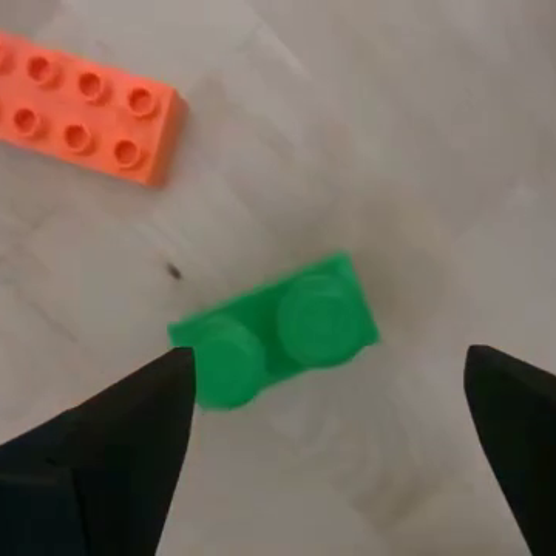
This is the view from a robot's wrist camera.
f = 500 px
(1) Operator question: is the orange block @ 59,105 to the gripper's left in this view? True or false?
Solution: True.
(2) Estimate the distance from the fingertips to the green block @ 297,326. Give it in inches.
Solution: The gap is 1.3 in.
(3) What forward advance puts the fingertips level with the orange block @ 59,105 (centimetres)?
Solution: Approximately 6.5 cm.
